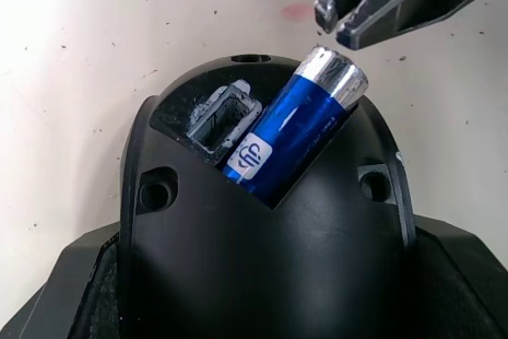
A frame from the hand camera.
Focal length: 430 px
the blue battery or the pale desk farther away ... The pale desk
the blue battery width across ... 1.2 centimetres
